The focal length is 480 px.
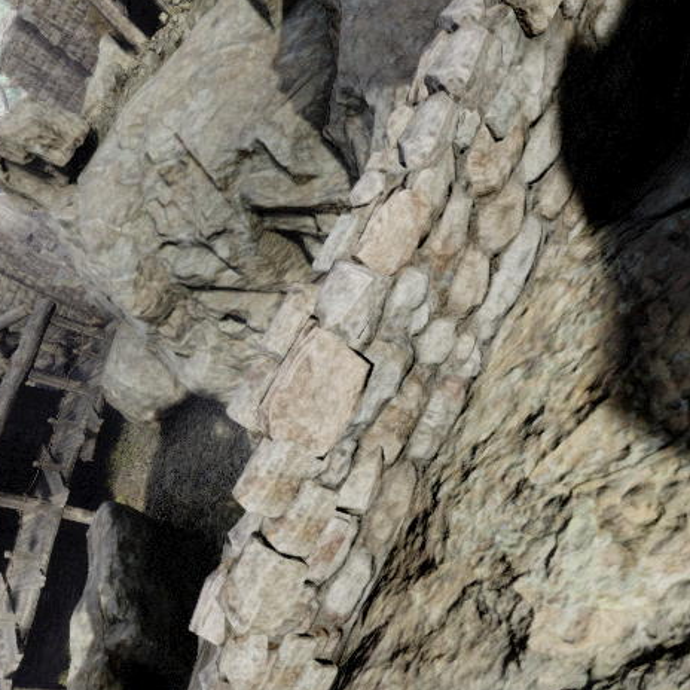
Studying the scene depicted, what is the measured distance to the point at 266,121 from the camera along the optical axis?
8.03 m

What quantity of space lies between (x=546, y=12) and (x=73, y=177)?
14.2m

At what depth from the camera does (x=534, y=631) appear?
3.76 ft

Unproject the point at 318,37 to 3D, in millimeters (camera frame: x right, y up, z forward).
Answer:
(-413, 4663, 7756)

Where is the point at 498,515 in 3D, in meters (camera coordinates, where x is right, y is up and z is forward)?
(0.45, -0.50, 1.37)

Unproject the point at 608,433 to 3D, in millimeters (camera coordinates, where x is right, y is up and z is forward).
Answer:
(732, -251, 1322)

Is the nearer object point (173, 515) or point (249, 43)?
point (249, 43)

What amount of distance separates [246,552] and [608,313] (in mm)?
1323

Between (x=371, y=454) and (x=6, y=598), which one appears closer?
(x=371, y=454)

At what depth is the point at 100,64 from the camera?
13558mm

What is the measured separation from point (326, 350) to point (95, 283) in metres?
14.5

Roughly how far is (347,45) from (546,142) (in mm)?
5669

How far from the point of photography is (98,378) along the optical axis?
1599 cm

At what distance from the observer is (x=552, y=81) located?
61.9 inches

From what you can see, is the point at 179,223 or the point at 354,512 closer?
the point at 354,512

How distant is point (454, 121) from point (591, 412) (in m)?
0.89

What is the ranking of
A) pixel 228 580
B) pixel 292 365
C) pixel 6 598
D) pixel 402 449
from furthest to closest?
pixel 6 598, pixel 402 449, pixel 228 580, pixel 292 365

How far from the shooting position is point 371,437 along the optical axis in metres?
1.41

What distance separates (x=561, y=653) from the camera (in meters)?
1.09

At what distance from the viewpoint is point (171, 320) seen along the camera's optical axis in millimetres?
11317

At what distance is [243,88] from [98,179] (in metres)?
4.66

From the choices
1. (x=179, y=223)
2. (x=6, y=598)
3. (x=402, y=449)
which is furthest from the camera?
(x=6, y=598)

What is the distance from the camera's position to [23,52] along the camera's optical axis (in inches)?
1001
